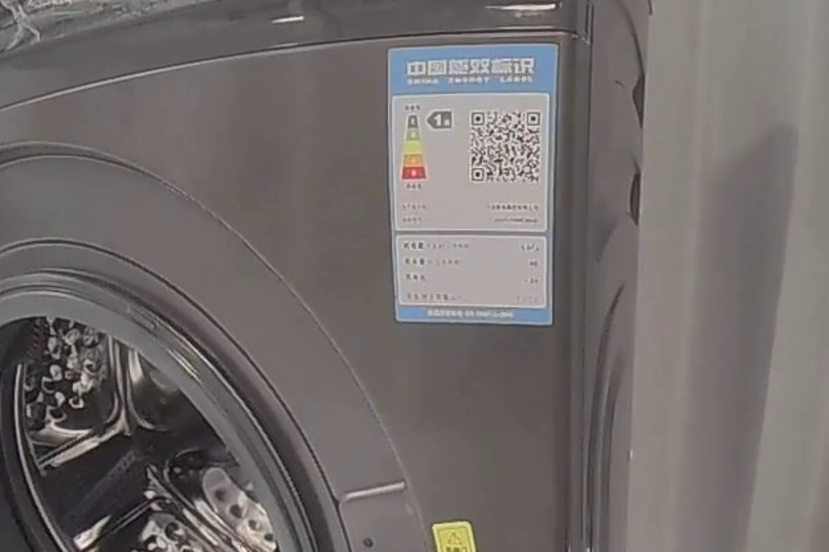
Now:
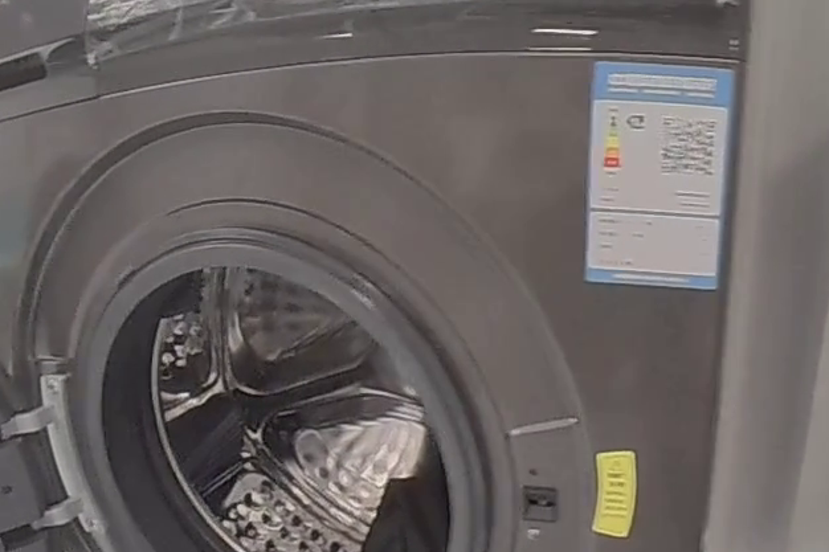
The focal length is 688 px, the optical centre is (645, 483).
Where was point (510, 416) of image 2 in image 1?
[336, 479]
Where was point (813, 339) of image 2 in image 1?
[760, 356]
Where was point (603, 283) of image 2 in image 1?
[415, 322]
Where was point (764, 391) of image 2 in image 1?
[711, 412]
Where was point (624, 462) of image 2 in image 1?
[461, 534]
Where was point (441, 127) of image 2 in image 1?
[226, 145]
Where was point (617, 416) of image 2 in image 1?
[447, 480]
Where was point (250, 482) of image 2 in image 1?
[155, 524]
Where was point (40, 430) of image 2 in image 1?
out of view
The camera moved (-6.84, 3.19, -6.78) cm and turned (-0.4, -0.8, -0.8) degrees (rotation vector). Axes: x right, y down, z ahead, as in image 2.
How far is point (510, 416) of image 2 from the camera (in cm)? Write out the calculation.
Same point in image 1: (336, 479)
Lens distortion: too large to triangulate
Depth: about 38.7 cm
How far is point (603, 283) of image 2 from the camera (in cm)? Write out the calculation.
Same point in image 1: (415, 322)
Lens distortion: too large to triangulate
Depth: about 34.2 cm
